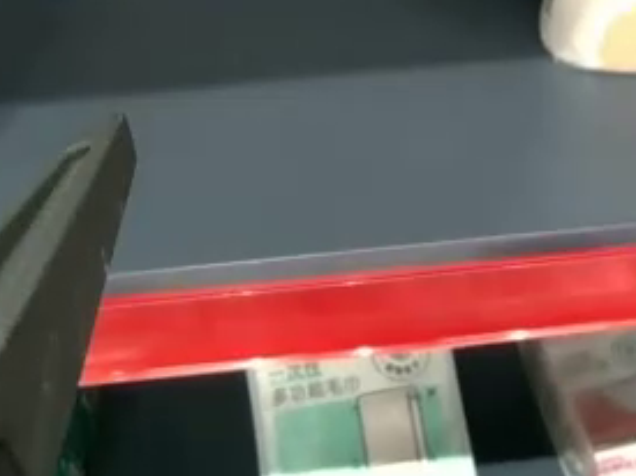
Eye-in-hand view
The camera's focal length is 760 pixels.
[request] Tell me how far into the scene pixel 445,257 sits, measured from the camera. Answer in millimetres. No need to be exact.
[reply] 326 mm, roughly.
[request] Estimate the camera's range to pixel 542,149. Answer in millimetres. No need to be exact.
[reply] That's 361 mm.
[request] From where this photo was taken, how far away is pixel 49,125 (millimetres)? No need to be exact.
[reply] The camera is 408 mm from pixel 49,125.
